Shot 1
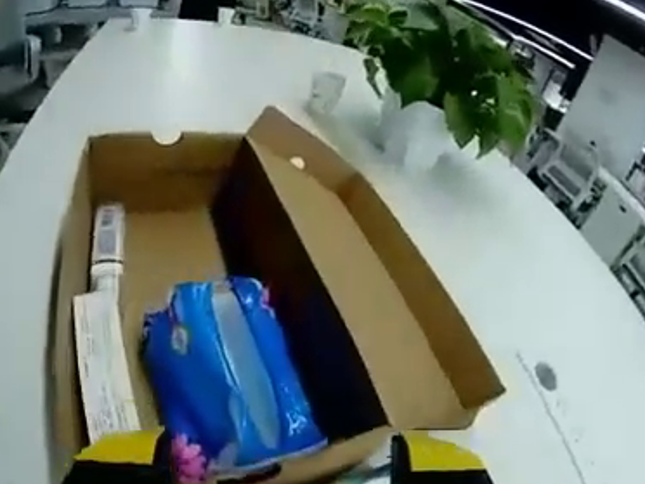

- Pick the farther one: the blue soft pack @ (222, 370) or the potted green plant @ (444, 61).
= potted green plant
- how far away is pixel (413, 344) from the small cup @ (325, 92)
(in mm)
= 557
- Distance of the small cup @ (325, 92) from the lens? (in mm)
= 690
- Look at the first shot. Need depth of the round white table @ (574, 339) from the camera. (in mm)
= 444
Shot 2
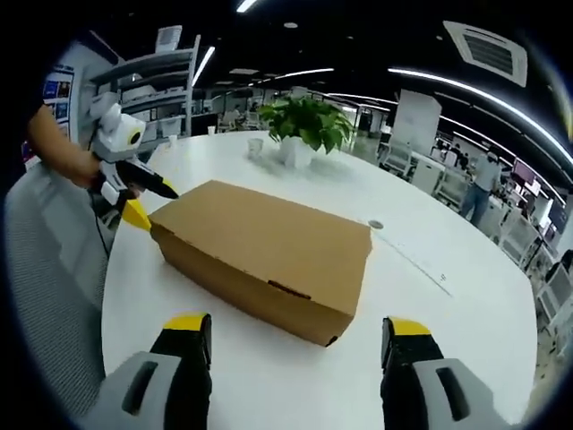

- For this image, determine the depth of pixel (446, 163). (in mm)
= 3685
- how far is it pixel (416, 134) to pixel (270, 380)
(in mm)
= 5812
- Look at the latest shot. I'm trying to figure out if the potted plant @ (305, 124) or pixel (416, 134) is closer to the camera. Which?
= potted plant @ (305, 124)
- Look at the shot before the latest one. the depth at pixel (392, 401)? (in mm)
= 181
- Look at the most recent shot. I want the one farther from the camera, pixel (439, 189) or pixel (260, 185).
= pixel (439, 189)
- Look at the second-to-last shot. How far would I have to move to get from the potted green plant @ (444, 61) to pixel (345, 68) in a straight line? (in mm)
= 769
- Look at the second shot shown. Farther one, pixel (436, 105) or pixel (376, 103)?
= pixel (376, 103)
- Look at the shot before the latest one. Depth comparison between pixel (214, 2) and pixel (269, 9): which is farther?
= pixel (269, 9)
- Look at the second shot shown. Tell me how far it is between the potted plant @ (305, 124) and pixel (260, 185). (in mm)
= 288
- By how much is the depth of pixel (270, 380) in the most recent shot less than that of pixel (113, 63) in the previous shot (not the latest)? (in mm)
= 512
